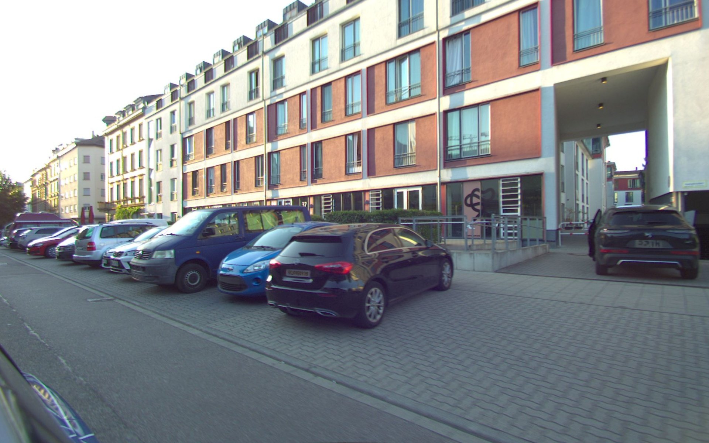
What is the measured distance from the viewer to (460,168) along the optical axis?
57.4ft

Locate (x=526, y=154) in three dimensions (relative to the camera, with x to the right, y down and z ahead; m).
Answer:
(7.45, -2.69, 15.51)

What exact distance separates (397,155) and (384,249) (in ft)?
49.5

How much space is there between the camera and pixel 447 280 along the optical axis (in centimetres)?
728

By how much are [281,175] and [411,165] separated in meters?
10.9

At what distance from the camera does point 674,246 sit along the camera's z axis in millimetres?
7411

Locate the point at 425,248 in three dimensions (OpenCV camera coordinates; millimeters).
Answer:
(1409, 504, 6762)

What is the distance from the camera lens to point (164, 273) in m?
7.86

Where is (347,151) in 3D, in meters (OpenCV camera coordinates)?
(-0.11, -4.11, 22.59)

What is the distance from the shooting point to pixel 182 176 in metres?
37.6

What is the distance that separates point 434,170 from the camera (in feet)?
60.3

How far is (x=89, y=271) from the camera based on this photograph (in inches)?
499

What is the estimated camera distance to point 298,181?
1001 inches

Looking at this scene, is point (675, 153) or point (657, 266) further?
point (675, 153)

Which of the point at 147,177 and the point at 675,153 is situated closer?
the point at 675,153

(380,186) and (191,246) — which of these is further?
(380,186)

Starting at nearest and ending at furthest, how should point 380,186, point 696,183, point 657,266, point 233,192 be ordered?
point 657,266
point 696,183
point 380,186
point 233,192

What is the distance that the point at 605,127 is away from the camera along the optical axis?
23.1 meters

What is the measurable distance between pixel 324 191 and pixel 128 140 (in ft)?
125

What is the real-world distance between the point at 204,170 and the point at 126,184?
22.2m

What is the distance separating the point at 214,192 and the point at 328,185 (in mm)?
14623

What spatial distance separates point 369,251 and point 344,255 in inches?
21.3

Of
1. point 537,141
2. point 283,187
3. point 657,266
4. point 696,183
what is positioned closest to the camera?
point 657,266
